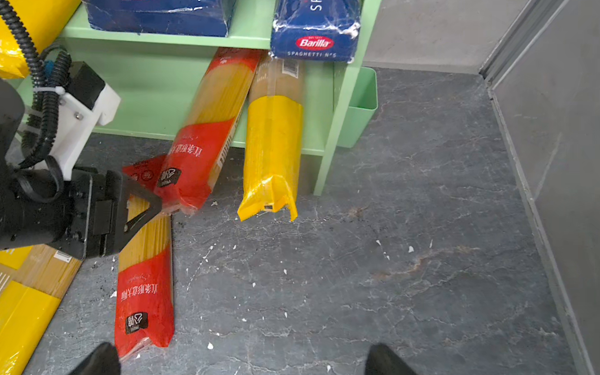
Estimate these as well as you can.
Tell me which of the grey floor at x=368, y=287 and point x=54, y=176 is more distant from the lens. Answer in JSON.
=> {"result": "grey floor at x=368, y=287"}
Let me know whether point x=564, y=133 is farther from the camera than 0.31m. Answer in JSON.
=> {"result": true}
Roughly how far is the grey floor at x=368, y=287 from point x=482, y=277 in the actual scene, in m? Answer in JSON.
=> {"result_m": 0.166}
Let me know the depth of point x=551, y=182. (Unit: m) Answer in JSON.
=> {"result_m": 0.592}
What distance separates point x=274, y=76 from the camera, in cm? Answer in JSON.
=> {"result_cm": 41.9}
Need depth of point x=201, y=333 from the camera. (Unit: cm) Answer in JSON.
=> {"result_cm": 40.1}
